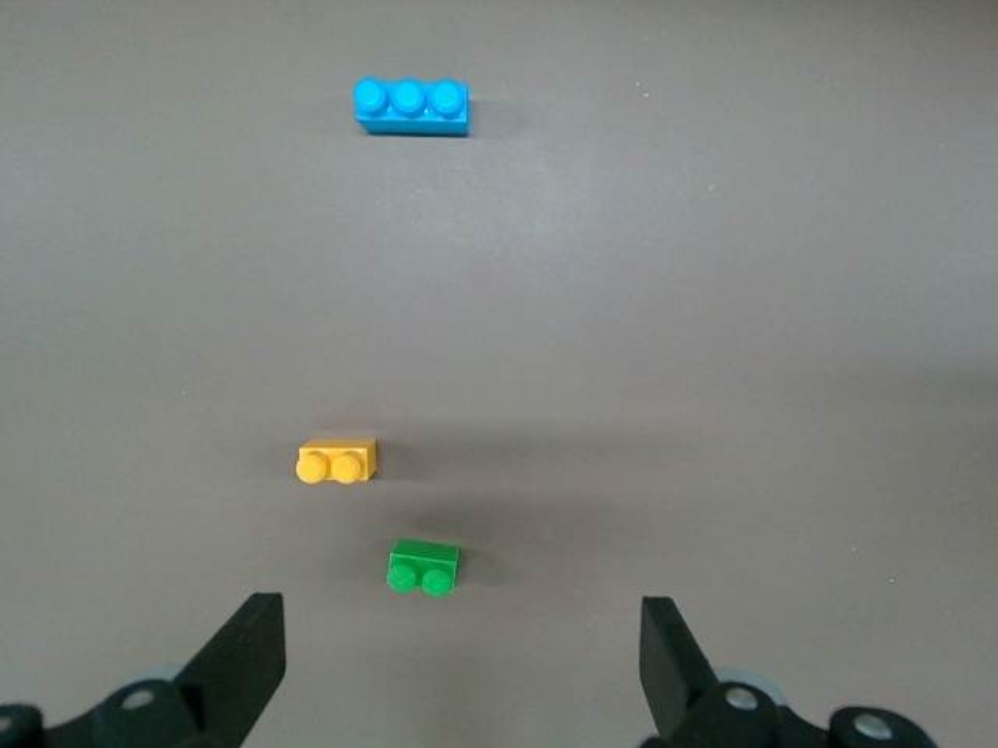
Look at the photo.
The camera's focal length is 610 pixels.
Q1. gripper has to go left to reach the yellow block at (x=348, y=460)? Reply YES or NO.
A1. YES.

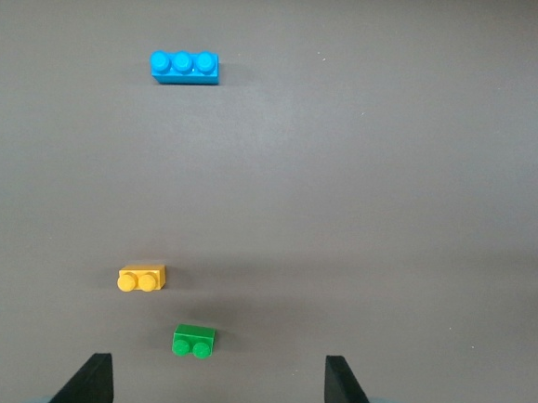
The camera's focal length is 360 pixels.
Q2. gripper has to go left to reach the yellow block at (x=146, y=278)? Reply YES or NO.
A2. YES.

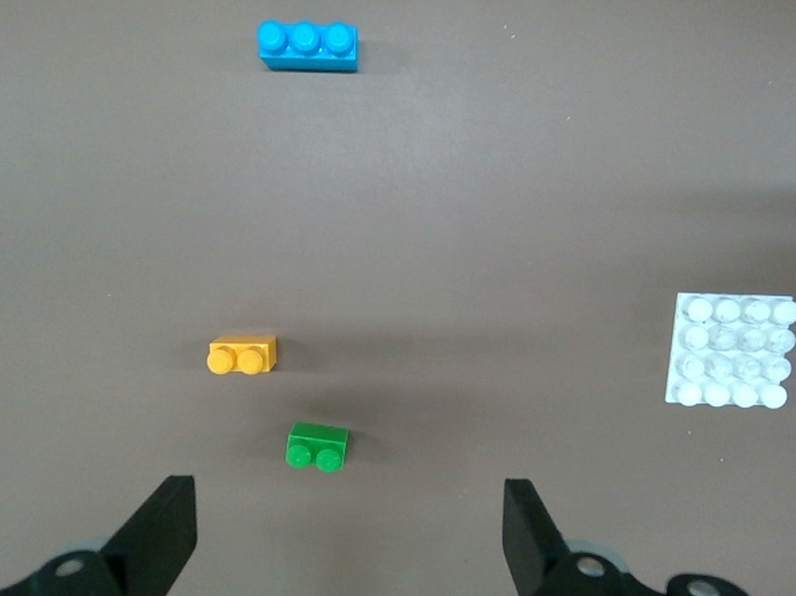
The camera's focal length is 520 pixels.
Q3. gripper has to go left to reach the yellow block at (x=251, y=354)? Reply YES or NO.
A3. YES.

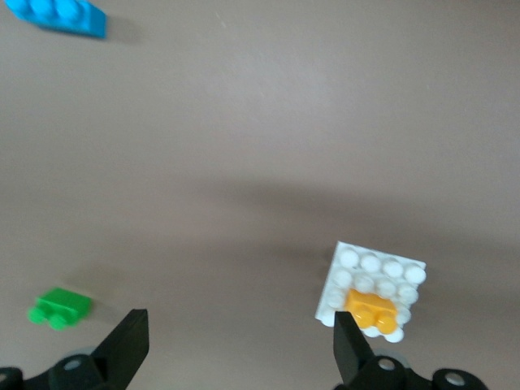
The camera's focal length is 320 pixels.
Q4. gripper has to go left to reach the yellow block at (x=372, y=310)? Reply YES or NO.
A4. NO.

